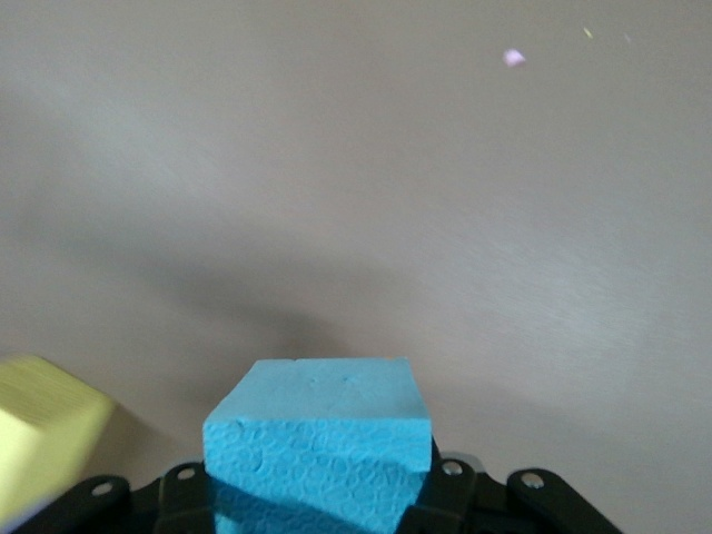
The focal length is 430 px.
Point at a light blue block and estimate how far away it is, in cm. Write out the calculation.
Location: (325, 436)
Endpoints: (205, 446), (431, 446)
Apparent size = 431 - 205 = 226 px
True size ≈ 5.9 cm
Depth = focal length · true size / apparent size = 430 · 5.9 / 226 = 11.2 cm
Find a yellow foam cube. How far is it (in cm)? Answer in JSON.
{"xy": [52, 416], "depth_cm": 23.6}
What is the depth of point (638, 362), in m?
0.247
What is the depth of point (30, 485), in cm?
24.6
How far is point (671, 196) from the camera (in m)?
0.248
